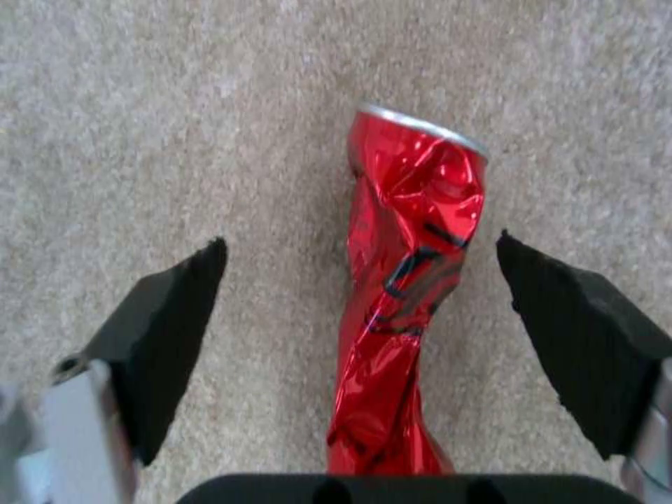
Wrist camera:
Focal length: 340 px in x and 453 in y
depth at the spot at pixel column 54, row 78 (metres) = 0.179
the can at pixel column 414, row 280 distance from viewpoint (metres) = 0.117
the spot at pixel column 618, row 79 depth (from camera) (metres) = 0.167
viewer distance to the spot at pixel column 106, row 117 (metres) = 0.178
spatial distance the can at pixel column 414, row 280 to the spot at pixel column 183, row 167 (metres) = 0.128
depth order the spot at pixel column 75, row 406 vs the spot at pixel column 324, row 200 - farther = spot at pixel column 324, row 200
